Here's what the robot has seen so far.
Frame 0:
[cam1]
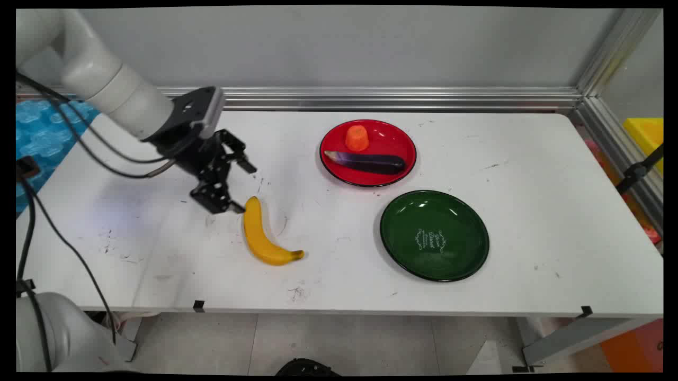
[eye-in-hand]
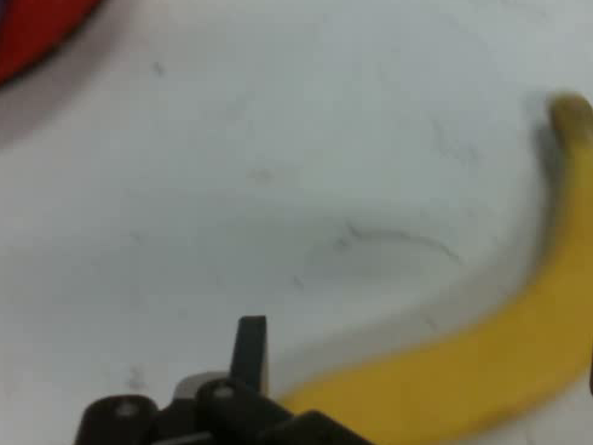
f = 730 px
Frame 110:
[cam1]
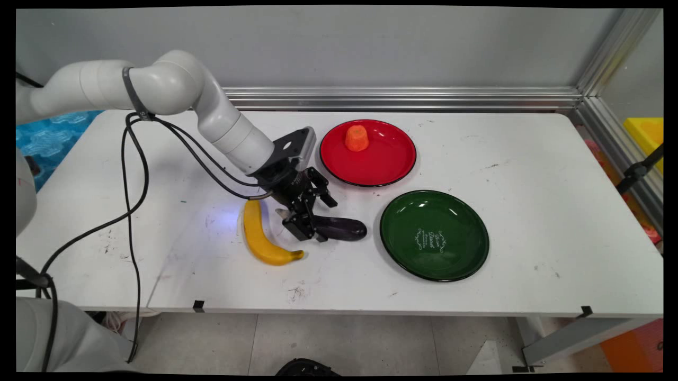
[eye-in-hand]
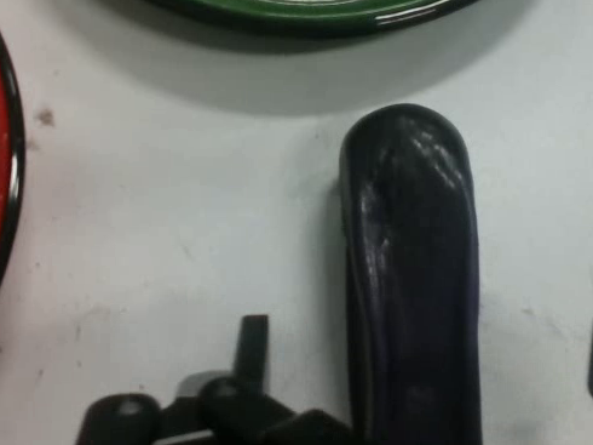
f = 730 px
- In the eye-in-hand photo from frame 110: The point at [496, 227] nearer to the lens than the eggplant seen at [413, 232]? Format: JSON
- {"value": false}
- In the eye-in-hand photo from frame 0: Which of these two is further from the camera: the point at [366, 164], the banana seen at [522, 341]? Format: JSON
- {"value": "point at [366, 164]"}
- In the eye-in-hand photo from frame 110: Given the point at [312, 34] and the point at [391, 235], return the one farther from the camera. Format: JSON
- {"value": "point at [312, 34]"}
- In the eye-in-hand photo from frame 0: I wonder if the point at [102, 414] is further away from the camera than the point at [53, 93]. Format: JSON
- {"value": false}
